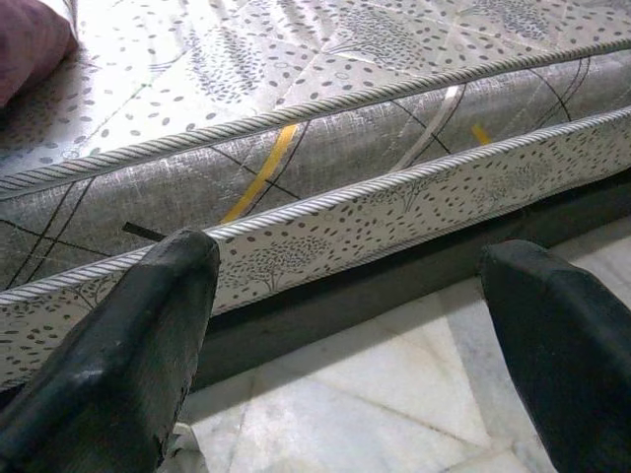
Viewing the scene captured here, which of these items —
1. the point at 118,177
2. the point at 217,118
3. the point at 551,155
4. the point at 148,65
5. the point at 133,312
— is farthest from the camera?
the point at 551,155

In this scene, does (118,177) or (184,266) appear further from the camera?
(118,177)

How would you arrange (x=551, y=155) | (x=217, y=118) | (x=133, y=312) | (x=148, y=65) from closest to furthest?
(x=133, y=312)
(x=217, y=118)
(x=148, y=65)
(x=551, y=155)

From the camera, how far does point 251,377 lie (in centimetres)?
60.6

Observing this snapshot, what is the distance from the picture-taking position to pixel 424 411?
0.599m

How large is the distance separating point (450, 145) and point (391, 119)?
7.2 cm

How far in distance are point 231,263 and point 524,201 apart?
391mm

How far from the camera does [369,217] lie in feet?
1.243

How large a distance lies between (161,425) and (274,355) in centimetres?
55.2

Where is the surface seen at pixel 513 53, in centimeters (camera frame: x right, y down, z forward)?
(18.6, -16.5, 37.5)

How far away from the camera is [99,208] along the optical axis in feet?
0.855

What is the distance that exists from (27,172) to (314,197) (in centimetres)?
19.4

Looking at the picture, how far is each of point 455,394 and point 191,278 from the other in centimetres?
63.9

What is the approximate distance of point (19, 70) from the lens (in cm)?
25.3

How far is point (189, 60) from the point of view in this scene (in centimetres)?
32.9

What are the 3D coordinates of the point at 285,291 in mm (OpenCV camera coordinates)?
(-32, 67, 444)

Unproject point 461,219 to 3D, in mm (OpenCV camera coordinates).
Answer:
(175, -14, 475)

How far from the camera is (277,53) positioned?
13.49 inches

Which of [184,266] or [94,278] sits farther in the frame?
[94,278]

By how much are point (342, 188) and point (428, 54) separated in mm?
148

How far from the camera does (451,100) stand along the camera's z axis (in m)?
0.339

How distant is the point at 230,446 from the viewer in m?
0.553
